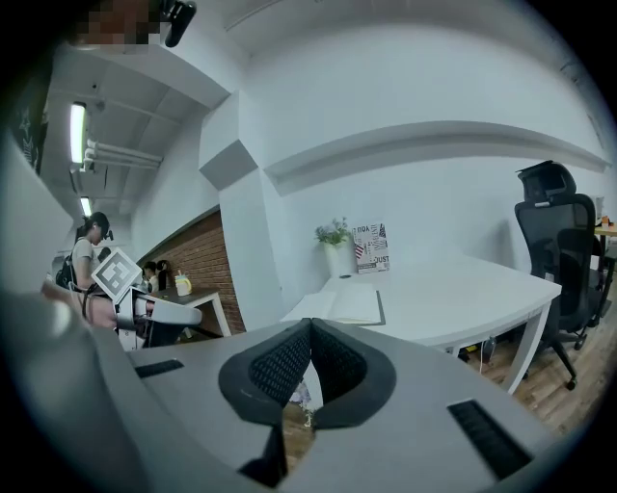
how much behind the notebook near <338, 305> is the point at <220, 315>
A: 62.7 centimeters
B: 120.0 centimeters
A
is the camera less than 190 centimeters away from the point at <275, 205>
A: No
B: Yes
B
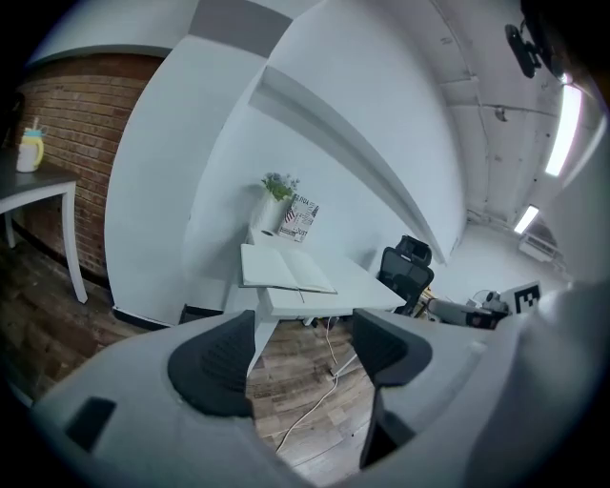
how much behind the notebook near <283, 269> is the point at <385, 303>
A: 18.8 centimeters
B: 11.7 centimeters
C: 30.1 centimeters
B
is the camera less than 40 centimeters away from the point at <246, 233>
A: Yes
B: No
B
